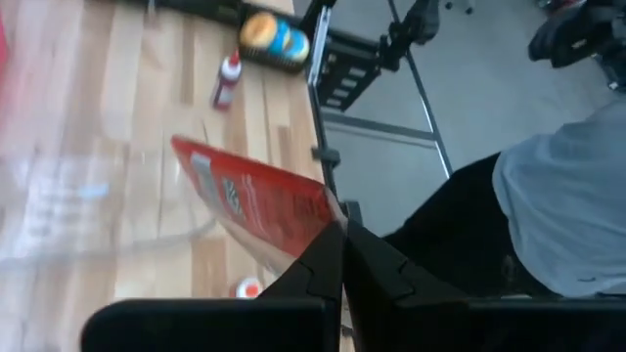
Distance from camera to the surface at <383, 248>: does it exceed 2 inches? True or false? true
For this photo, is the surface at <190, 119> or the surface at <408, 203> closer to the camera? the surface at <190, 119>
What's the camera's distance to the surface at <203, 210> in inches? ~18.5 inches
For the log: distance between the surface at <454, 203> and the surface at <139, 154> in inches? ~29.3 inches
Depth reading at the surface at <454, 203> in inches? ~33.3 inches
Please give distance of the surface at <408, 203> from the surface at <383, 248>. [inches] ~75.0 inches
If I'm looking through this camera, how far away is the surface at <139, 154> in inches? ~18.2 inches
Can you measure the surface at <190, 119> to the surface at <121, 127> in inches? ~4.0 inches
